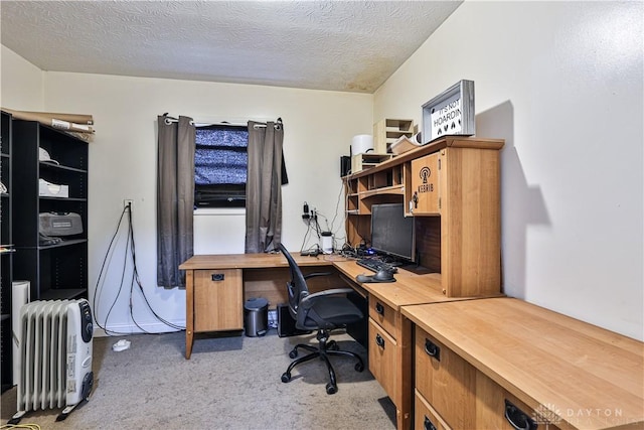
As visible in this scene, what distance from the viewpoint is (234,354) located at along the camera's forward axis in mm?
2594

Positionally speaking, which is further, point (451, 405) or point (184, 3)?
point (184, 3)

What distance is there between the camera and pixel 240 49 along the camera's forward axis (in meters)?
2.54

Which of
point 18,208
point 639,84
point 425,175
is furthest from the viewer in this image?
point 18,208

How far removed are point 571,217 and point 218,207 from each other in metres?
2.88

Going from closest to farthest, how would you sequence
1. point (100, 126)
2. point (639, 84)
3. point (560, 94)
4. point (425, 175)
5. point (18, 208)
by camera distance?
point (639, 84)
point (560, 94)
point (425, 175)
point (18, 208)
point (100, 126)

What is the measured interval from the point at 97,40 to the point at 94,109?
2.73 feet

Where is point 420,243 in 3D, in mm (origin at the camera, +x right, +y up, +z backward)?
(761, -219, -2346)

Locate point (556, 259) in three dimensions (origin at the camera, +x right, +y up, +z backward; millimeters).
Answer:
(1066, -201, -1371)

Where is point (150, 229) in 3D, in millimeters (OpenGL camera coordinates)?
(-1756, -144, -3094)

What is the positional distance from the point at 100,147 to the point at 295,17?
234 centimetres

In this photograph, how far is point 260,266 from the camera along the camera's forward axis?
2.62 meters

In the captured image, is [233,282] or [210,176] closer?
[233,282]

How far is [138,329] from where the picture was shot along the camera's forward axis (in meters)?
3.07

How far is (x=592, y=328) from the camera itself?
1164mm

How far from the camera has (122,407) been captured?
1892 millimetres

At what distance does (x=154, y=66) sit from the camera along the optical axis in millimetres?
2840

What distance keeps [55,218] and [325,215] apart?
2.45 metres

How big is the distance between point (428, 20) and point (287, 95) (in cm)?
165

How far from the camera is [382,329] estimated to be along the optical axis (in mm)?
1686

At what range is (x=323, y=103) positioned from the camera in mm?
3432

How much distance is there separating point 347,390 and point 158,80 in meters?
3.33

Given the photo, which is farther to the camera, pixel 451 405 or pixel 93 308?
pixel 93 308
